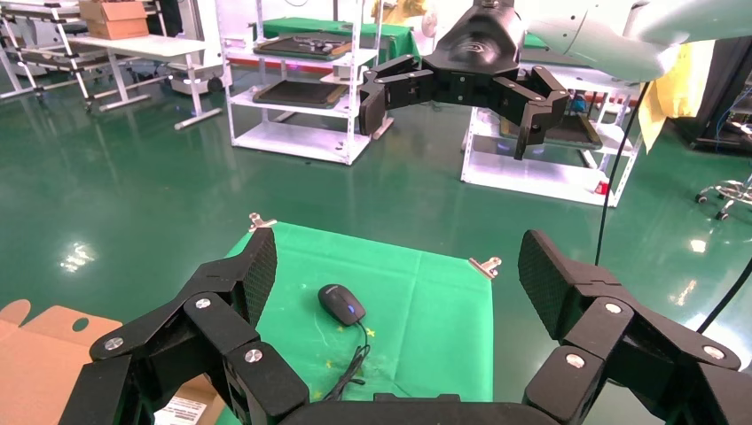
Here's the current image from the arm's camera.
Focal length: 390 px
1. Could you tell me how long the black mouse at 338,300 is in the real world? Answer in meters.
0.092m
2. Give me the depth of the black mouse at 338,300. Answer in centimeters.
71.2cm
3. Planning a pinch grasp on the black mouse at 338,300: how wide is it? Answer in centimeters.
5.3cm
